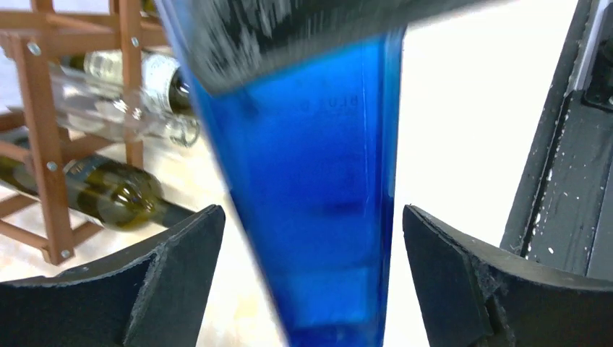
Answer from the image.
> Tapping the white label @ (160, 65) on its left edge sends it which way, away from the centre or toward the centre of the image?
toward the centre
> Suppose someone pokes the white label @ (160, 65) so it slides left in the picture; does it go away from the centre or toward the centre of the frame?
away from the centre
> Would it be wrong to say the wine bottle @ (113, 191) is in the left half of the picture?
no
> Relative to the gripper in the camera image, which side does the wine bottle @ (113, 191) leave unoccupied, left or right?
right
